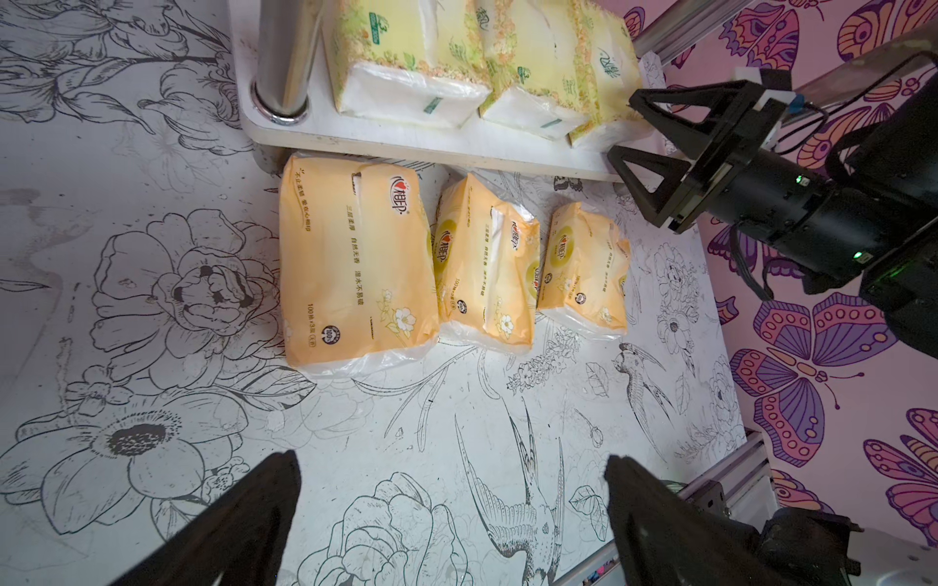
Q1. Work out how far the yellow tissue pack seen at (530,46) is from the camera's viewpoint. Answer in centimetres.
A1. 25.8 centimetres

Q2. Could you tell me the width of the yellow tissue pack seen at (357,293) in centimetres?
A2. 9.8 centimetres

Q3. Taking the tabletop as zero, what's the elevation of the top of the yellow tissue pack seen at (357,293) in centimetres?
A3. 4.4 centimetres

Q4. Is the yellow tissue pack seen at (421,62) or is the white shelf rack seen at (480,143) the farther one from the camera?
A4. the white shelf rack

